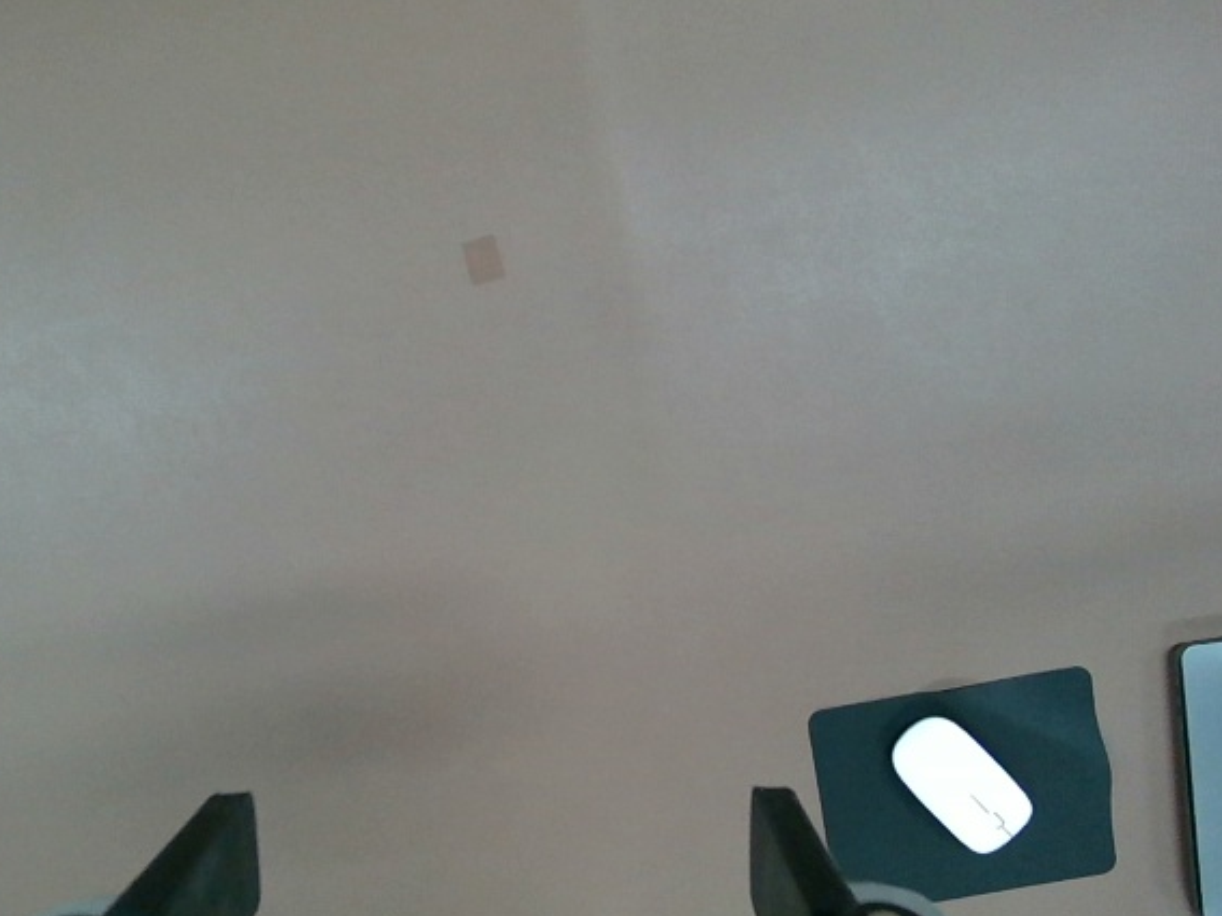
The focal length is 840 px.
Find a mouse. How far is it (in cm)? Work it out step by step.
Position in the image: (953, 776)
Endpoints: (906, 729), (1014, 837)
Apparent span = √((1014 - 906)² + (837 - 729)²) = 153 px
True span ≈ 11.1 cm
Depth = focal length · true span / apparent span = 840 · 11.1 / 153 = 60.9 cm
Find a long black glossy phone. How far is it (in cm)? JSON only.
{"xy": [1212, 664], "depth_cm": 59.4}
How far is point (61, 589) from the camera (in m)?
0.605
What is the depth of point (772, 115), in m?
0.563
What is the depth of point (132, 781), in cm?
61.9
